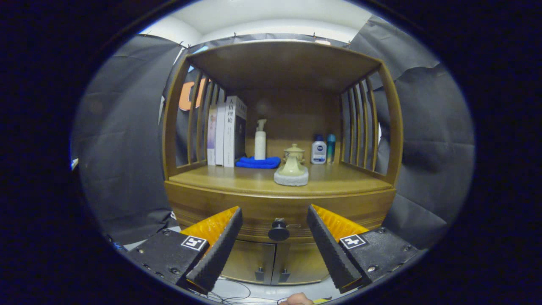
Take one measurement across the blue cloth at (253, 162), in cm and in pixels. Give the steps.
Physical size ≈ 14.2 cm
Edge pixels: (237, 162), (280, 162)
Apparent size = 280 - 237 = 43 px
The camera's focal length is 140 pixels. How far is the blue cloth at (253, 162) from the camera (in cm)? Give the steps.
Depth = focal length * physical size / apparent size = 140 * 14.2 / 43 = 46.2 cm
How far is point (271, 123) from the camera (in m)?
0.567
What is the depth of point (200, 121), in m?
0.384
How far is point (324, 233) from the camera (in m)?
0.087
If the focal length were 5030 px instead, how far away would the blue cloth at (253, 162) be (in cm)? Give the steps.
Depth = focal length * physical size / apparent size = 5030 * 14.2 / 43 = 1661.1 cm
